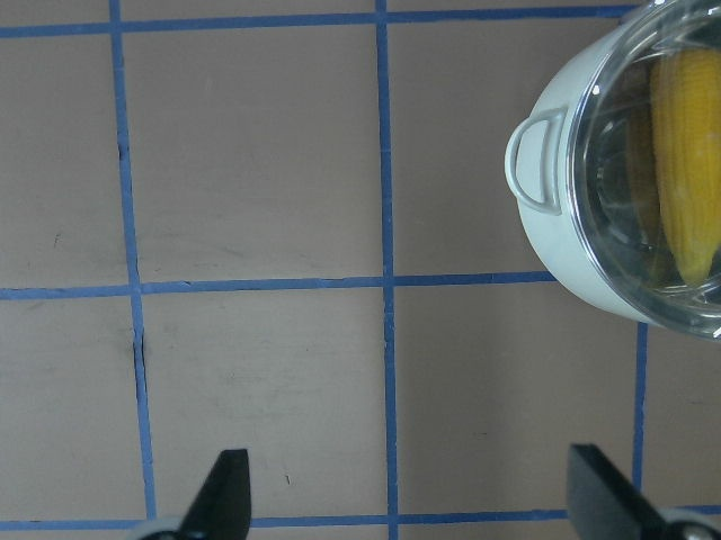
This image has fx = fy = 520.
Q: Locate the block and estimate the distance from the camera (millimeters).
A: This photo doesn't show any block.
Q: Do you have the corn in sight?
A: yep
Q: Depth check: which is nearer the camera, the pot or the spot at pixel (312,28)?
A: the pot
